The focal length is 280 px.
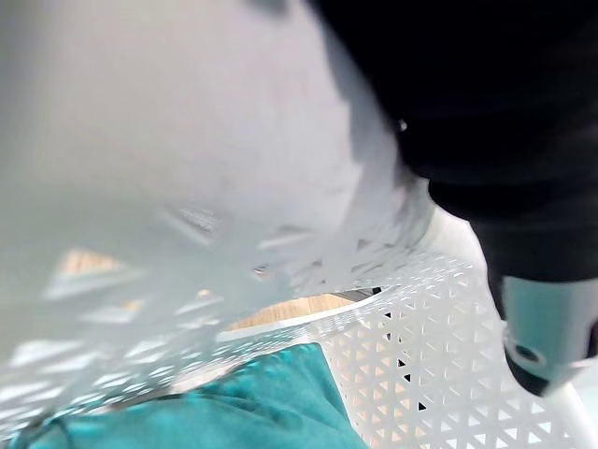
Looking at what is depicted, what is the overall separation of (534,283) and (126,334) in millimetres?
91

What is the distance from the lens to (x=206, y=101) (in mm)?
35

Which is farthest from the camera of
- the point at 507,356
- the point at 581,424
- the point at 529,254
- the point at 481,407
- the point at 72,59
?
the point at 481,407

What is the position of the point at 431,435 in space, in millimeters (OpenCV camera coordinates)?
(82, 132, 186)

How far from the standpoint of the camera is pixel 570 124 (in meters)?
0.040

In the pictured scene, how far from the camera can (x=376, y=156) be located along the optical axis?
5.3 cm

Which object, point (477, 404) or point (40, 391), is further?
point (477, 404)

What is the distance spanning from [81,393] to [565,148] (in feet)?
0.411

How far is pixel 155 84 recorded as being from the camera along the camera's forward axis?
33 mm

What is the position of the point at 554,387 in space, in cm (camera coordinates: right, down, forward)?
(8.1, 5.0, 9.1)

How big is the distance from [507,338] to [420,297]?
117 mm

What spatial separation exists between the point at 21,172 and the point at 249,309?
57 mm

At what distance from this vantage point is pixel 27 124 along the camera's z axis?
0.033 m

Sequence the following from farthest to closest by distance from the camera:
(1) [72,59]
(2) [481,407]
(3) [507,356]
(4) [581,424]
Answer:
1. (2) [481,407]
2. (4) [581,424]
3. (3) [507,356]
4. (1) [72,59]

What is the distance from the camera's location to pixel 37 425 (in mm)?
89

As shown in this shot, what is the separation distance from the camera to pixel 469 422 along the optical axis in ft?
0.573

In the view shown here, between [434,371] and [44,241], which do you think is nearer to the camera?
[44,241]

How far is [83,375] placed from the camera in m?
0.069

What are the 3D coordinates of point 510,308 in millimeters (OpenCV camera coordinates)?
(54, 20, 75)

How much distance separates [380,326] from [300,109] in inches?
8.05

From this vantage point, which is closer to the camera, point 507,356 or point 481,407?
point 507,356

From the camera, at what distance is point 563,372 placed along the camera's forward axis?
8.2 centimetres

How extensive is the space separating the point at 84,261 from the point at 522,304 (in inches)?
3.67
